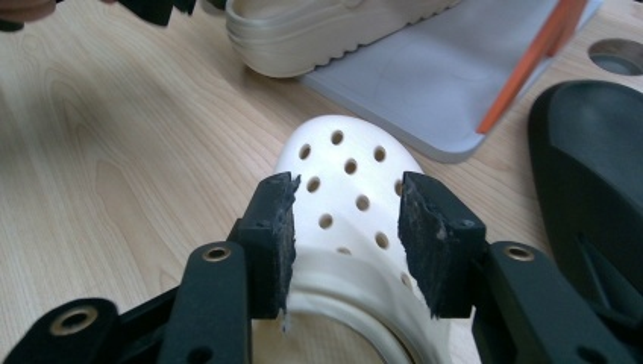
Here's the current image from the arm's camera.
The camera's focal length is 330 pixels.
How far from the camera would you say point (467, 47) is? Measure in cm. 28.7
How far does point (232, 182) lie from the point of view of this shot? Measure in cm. 24.9
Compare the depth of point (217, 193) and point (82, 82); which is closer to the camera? point (217, 193)
